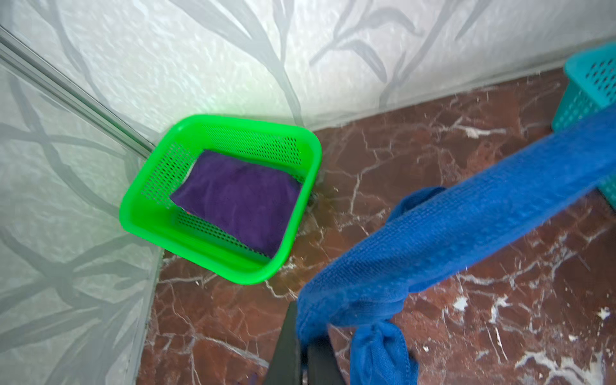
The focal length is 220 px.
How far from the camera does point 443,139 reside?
426 mm

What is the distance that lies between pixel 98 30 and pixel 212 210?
12.87 inches

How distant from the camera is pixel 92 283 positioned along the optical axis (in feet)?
1.354

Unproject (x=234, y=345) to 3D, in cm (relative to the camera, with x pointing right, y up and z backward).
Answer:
(-12.2, -24.2, -36.2)

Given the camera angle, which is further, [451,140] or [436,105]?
[436,105]

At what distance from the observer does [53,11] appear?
0.323 meters

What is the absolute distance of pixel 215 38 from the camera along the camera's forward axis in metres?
0.375

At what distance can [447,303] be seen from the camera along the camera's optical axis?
31.5 centimetres

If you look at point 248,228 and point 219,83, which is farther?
point 219,83

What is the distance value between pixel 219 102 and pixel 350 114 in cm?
29.8

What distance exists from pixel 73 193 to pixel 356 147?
0.561 m

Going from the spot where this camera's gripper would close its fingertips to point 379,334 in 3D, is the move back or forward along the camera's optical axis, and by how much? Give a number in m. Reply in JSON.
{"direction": "forward", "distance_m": 0.201}

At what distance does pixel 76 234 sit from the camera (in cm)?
40.2

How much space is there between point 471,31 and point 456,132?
0.172 m

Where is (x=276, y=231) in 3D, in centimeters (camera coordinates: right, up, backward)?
(-5.4, -6.7, -38.4)

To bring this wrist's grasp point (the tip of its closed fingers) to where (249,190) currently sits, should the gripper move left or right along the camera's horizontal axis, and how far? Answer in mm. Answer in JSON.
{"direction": "left", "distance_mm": 115}

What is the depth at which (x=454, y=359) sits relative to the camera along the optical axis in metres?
0.289

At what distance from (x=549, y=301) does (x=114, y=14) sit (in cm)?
73.8

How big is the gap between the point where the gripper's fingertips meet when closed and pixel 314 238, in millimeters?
314

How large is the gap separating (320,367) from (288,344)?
0.51 inches

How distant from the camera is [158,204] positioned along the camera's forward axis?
1.574 ft

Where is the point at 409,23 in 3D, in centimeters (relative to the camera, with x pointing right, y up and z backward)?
(18.2, 27.8, -38.3)

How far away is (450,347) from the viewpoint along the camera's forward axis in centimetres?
29.5

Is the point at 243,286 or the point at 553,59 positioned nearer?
the point at 243,286

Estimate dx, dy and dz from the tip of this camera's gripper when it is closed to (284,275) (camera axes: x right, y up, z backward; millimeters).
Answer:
(-40, -91, -296)
